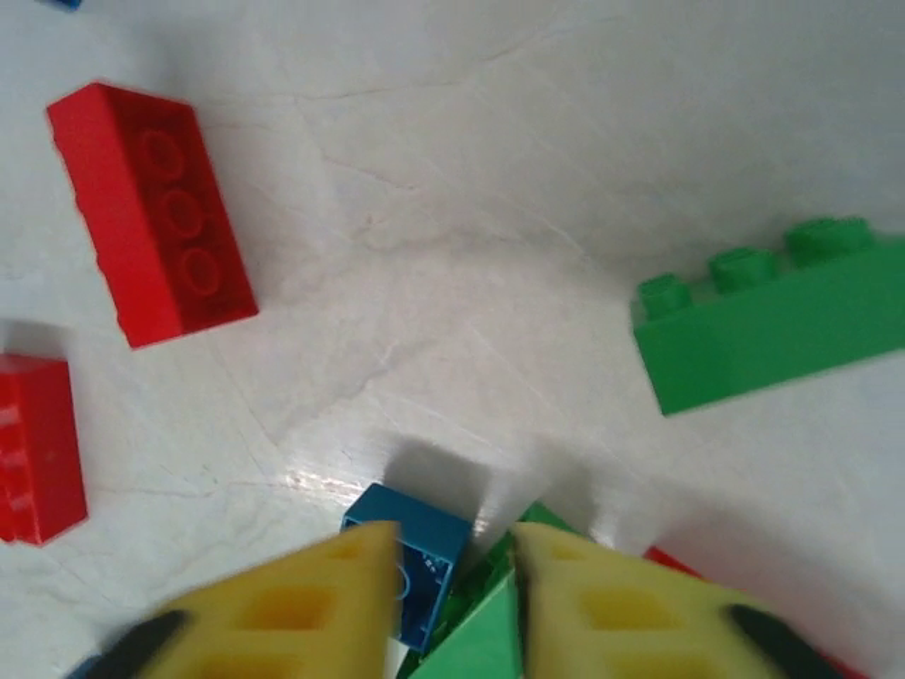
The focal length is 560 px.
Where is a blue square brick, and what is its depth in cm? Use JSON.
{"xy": [431, 534], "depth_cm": 14.8}
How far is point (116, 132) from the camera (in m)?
0.132
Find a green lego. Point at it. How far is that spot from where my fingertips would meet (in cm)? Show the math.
Where the fingertips would meet: pixel (454, 551), depth ≈ 9.3 cm
Green lego: pixel (802, 310), depth ≈ 9.8 cm
Ahead = object depth − fingertip depth = 9.8 − 9.3 = 0.5 cm
Right of the fingertips ≈ 6.2 cm
Down from the fingertips ≈ -4.1 cm
Total distance = √(ahead² + right² + down²) = √(0.5² + 6.2² + (-4.1)²) = 7.4 cm
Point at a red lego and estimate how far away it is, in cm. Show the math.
Pixel: (149, 201)
Opposite edges: (111, 85), (190, 331)
Apparent size = √((190 − 111)² + (331 − 85)²) = 258 px
Physical size ≈ 6.2 cm
Depth = focal length × physical size / apparent size = 560 × 6.2 / 258 = 13.5 cm
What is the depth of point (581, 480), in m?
0.150
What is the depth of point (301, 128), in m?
0.151
